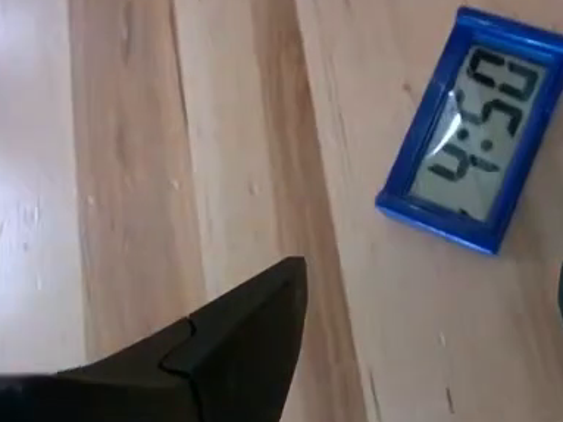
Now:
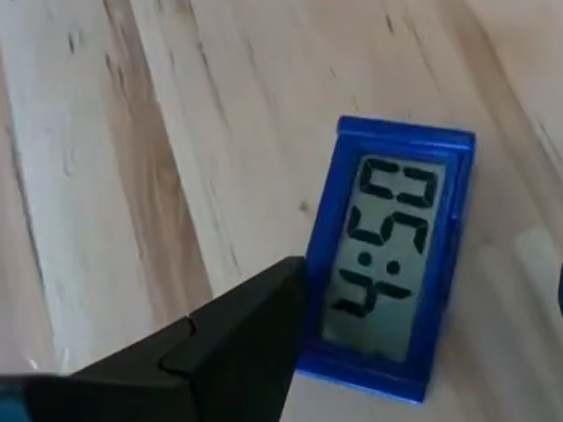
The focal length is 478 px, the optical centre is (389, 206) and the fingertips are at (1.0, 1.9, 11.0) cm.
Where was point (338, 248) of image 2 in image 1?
[438, 124]
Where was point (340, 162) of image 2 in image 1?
[453, 47]
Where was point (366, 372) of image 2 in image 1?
[450, 223]
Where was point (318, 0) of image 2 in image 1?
out of view
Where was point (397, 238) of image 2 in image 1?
[493, 122]
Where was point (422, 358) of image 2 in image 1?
[500, 221]
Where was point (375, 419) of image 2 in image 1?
[449, 268]
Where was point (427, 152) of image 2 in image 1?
[532, 51]
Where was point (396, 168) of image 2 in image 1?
[501, 61]
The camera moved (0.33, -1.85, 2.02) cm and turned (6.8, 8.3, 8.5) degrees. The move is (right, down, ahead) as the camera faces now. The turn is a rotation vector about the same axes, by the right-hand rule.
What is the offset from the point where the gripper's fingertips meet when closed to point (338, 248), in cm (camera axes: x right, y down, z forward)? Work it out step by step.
Match in image 1: (438, 124)
Lens distortion: small
With the camera's turn undone = (438, 124) rotated by (-6.8, -8.3, -8.5) degrees = (360, 180)
Shift in y = 180 - 248 = -68 px
Pixels from centre = 180 - 206 = -26 px
Depth = (focal length * move down - pixels from centre * move ahead) / shift = (478 * (-1.85) - (-26) * 2.02) / (-68) = (-884.3 - (-52.52)) / (-68) = -831.78 / (-68) = 12.2 cm
Right of the camera = (x - centre x) * depth / focal length = (338 - 389) * 12.2 / 478 = -1.3 cm
Down from the camera = (y - centre y) * depth / focal length = (248 - 206) * 12.2 / 478 = 1.1 cm
Offset = (right, down, depth) - fingertips = (-1.3, 1.1, 12.2) - (1.0, 1.9, 11.0) = (-2.3, -0.8, 1.2) cm
If I closed now, would that point be between the fingertips? maybe
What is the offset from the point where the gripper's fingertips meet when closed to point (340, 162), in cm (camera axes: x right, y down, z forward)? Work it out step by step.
Match in image 1: (453, 47)
Lens distortion: small
With the camera's turn undone = (453, 47) rotated by (-6.8, -8.3, -8.5) degrees = (363, 106)
Shift in y = 106 - 162 = -56 px
Pixels from centre = 106 - 206 = -100 px
Depth = (focal length * move down - pixels from centre * move ahead) / shift = (478 * (-1.85) - (-100) * 2.02) / (-56) = (-884.3 - (-202)) / (-56) = -682.3 / (-56) = 12.2 cm
Right of the camera = (x - centre x) * depth / focal length = (340 - 389) * 12.2 / 478 = -1.3 cm
Down from the camera = (y - centre y) * depth / focal length = (162 - 206) * 12.2 / 478 = -1.1 cm
Offset = (right, down, depth) - fingertips = (-1.3, -1.1, 12.2) - (1.0, 1.9, 11.0) = (-2.3, -3.0, 1.2) cm
If I closed now, would that point be between the fingertips? no
